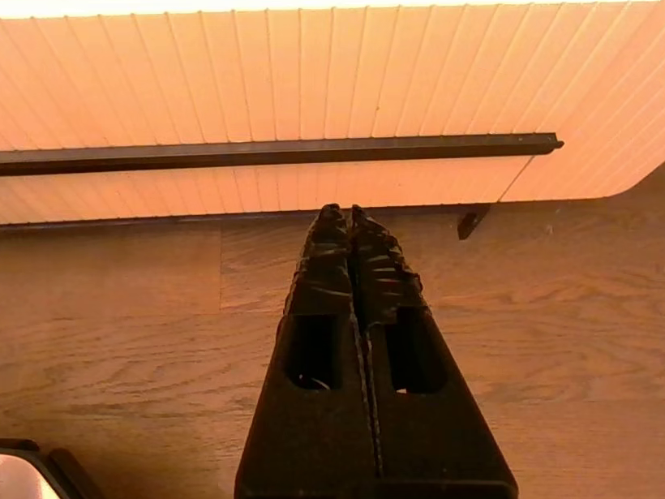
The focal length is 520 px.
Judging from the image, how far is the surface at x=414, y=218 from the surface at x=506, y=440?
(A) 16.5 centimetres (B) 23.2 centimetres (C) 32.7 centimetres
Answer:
(C) 32.7 centimetres
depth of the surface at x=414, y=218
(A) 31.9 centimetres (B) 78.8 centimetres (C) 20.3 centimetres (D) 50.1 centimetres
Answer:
(B) 78.8 centimetres
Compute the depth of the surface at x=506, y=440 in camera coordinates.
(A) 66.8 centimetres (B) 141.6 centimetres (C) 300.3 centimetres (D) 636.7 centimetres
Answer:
(A) 66.8 centimetres
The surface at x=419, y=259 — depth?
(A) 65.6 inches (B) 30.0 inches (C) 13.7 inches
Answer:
(B) 30.0 inches
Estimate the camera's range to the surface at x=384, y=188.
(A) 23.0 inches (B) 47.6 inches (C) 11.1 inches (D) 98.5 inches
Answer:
(A) 23.0 inches
